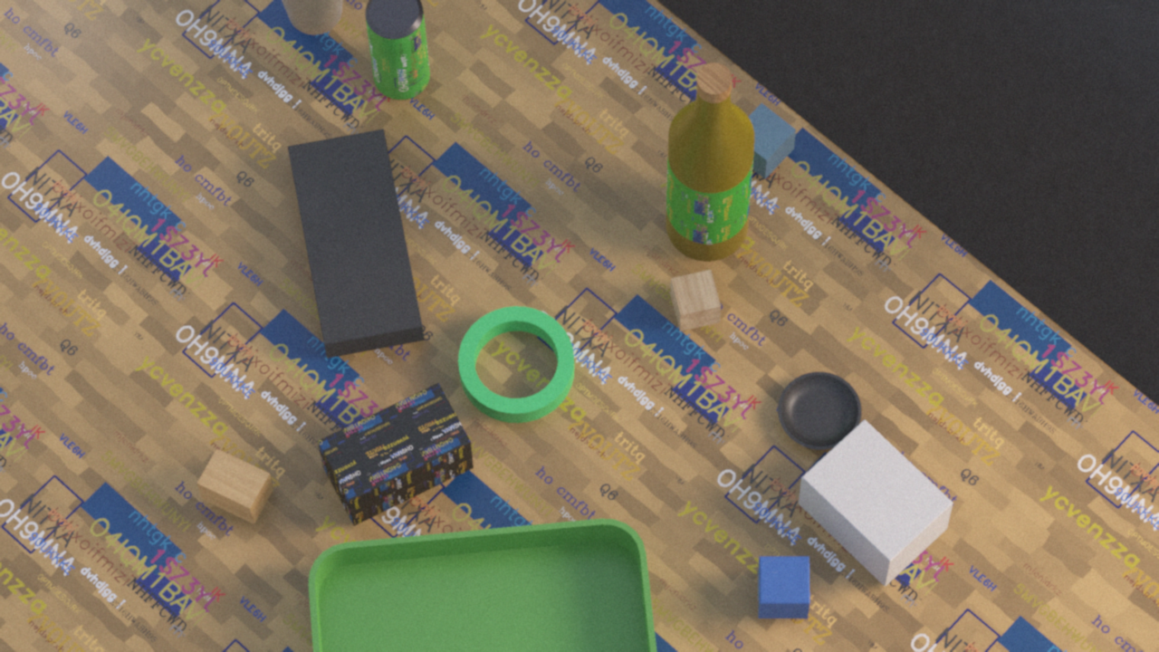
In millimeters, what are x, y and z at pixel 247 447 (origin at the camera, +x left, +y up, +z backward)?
(299, -110, -3470)

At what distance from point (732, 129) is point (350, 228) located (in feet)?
1.288

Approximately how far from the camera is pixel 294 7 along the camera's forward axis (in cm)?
357.1

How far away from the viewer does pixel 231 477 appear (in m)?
3.415

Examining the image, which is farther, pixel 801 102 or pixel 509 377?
pixel 801 102

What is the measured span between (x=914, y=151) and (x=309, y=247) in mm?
994

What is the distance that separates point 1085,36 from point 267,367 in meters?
0.880

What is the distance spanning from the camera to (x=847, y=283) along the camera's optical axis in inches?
138.83

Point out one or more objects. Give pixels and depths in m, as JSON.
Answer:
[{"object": "bowl", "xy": [818, 409], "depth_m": 3.474}]

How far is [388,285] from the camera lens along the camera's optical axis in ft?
11.458

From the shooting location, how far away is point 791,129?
3541 mm

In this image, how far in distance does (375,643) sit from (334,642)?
0.118 feet

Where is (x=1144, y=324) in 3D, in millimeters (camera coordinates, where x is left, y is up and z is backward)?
(-610, 1, -4165)

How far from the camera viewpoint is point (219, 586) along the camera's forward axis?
341.9 centimetres

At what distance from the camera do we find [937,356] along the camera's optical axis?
137.70 inches

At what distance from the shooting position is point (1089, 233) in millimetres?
4094

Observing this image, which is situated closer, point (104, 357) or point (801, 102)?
point (104, 357)
